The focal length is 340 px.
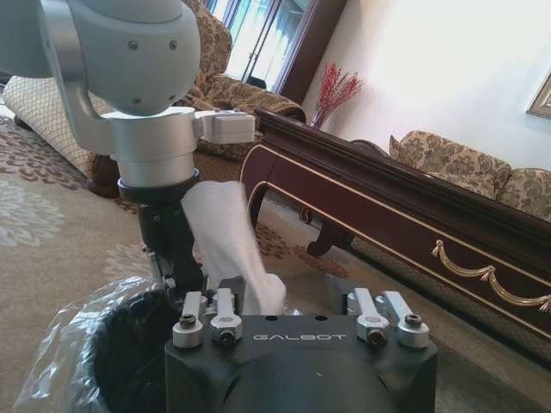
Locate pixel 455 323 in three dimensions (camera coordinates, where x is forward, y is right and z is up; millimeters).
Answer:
(1609, 889, -556)

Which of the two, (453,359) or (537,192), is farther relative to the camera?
(537,192)

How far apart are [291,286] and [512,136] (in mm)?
2226

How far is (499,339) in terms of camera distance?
5.357 ft

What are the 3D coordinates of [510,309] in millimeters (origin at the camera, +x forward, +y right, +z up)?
(685, 492, -207)

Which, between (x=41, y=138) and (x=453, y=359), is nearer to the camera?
(x=453, y=359)

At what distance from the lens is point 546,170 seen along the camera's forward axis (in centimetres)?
214.2

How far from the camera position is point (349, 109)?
10.125ft

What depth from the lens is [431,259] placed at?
2.522 feet

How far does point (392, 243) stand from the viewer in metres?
0.819

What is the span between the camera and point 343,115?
310.8cm

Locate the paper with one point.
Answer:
[231,245]

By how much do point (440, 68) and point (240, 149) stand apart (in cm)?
206.8

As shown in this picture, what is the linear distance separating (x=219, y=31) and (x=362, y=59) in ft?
5.180

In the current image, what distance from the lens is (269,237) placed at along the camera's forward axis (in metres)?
1.619

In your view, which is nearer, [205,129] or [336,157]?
[205,129]

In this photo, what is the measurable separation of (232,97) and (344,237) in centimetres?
105.0

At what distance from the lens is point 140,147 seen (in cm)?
25.1
